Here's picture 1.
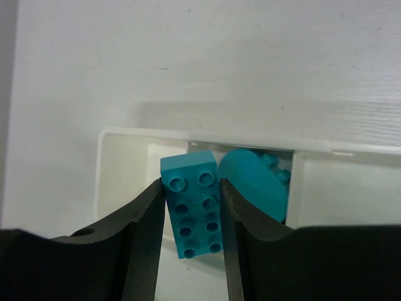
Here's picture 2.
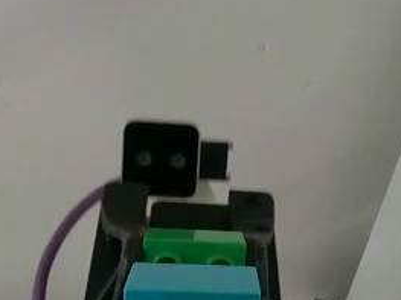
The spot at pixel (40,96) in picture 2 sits 678mm from the camera.
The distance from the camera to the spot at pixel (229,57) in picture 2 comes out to 686mm.
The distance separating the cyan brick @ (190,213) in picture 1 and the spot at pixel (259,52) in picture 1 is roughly 155mm.
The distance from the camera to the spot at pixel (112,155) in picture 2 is 697mm.
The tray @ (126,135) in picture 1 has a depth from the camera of 227mm.
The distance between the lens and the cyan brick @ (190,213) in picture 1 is 144mm.
